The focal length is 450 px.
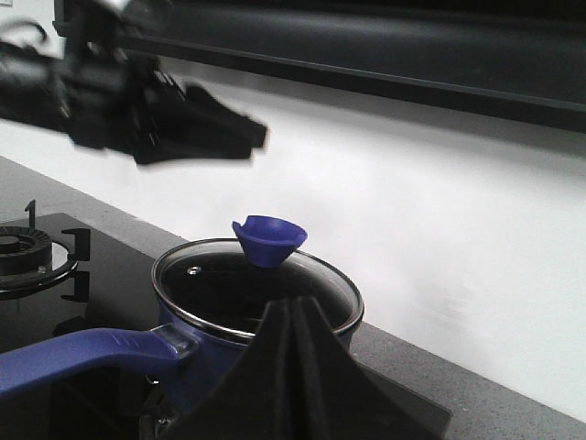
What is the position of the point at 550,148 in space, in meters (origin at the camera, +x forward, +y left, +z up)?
(0.467, -0.268, 0.063)

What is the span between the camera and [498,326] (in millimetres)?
527

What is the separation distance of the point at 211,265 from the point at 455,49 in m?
0.334

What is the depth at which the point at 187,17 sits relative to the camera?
66.3 centimetres

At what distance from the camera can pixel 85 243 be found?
0.644m

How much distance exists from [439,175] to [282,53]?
0.249m

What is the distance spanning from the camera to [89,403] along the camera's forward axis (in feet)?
1.372

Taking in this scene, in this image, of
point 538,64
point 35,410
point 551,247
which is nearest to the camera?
point 35,410

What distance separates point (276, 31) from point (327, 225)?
26.5 centimetres

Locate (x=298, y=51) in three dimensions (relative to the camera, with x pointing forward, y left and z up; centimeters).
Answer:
(56.6, -1.0, 19.7)

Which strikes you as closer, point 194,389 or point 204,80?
point 194,389

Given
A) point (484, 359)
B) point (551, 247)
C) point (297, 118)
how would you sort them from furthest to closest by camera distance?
point (297, 118)
point (484, 359)
point (551, 247)

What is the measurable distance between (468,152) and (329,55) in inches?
7.80

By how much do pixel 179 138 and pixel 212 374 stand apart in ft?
0.534

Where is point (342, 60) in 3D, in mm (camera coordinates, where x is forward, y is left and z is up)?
(532, -62, 174)

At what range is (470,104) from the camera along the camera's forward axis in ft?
1.473

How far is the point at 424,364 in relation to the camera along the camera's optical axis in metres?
0.564

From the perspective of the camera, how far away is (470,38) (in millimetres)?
467

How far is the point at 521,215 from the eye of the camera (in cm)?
49.3

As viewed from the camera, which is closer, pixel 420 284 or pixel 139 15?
pixel 139 15

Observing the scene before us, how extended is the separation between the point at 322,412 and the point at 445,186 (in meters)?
0.508

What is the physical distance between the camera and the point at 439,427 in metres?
0.462

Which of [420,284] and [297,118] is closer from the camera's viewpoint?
[420,284]
